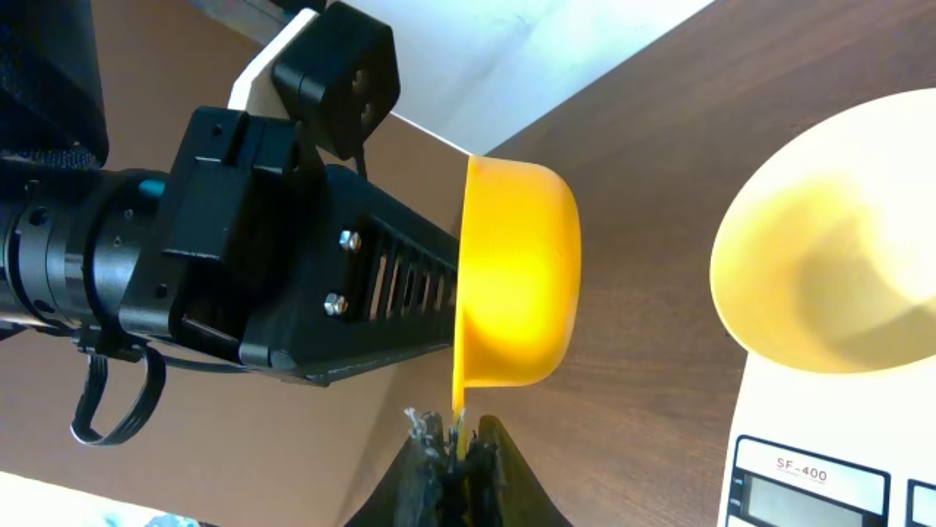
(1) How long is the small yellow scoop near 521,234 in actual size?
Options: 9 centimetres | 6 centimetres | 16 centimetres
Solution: 6 centimetres
